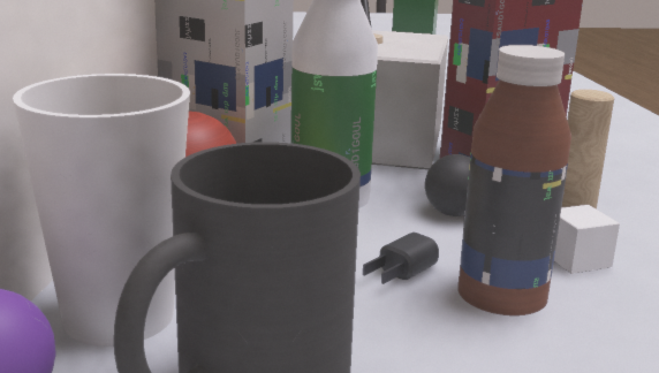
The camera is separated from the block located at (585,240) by 43 cm.
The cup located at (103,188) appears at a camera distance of 32 cm.
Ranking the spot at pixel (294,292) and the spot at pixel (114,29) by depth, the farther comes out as the spot at pixel (114,29).
